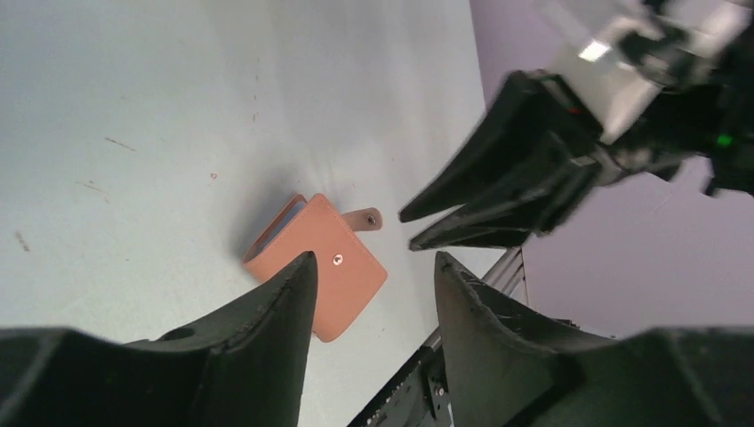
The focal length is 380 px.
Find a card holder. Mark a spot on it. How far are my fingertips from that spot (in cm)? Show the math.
Where the fingertips would meet: pixel (374, 260), depth ≈ 14.9 cm
Card holder: pixel (309, 227), depth ≈ 28.8 cm
Forward = object depth − fingertip depth = 28.8 − 14.9 = 13.9 cm
Right of the fingertips ≈ -5.0 cm
Down from the fingertips ≈ -0.8 cm
Total distance = √(forward² + right² + down²) = √(13.9² + (-5.0)² + (-0.8)²) = 14.8 cm
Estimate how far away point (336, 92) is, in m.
0.358
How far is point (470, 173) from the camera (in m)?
0.253
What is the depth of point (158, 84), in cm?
23.2
